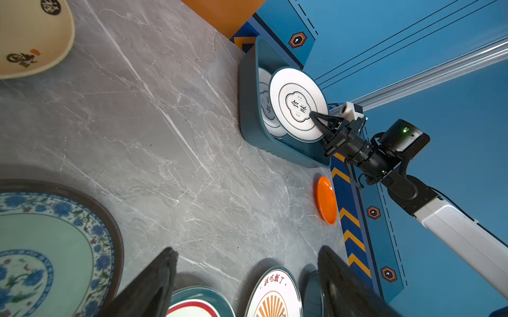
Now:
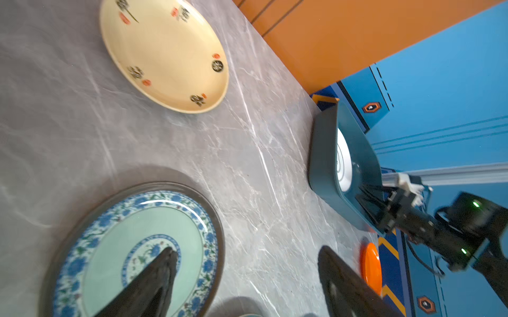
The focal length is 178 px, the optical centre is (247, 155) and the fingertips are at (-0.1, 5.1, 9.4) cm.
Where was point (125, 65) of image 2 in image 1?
out of view
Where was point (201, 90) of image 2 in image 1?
[28, 45]
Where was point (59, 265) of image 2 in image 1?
out of view
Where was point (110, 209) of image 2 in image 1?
out of view
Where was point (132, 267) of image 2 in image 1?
out of view
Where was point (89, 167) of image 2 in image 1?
out of view
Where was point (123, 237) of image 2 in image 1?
out of view
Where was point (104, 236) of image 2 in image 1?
out of view
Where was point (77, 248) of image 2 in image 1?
out of view
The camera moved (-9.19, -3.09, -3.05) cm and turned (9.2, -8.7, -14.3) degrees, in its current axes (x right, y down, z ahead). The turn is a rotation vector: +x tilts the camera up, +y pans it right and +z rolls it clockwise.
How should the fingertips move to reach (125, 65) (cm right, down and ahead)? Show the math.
Same point in image 1: out of view, so can't triangulate
Depth ≈ 19.1 cm
Right of the camera ≈ -13.1 cm
Down from the camera ≈ -9.1 cm
Offset = (right, down, depth) − fingertips = (-13.1, -9.1, 19.1) − (-0.1, 5.1, 9.4) = (-13.0, -14.2, 9.7) cm
Between the fingers? no
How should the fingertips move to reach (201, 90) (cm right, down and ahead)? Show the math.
Same point in image 1: (28, 45)
Lens distortion: small
Corrected for the turn = (28, 45) rotated by (-9.2, 8.7, 14.3) degrees = (122, 57)
Disparity in x = 122 − 201 = -79 px
Pixels from centre = 122 − 247 = -125 px
Depth = (focal length × move right − pixels from centre × move ahead) ÷ disparity = (178 × (-9.19) − (-125) × (-3.05)) ÷ (-79) = (-1635.82 − 381.25) ÷ (-79) = -2017.07 ÷ (-79) = 25.5 cm
Right of the camera ≈ -6.7 cm
Down from the camera ≈ -8.8 cm
Offset = (right, down, depth) − fingertips = (-6.7, -8.8, 25.5) − (-0.1, 5.1, 9.4) = (-6.6, -13.9, 16.1) cm
Between the fingers? no
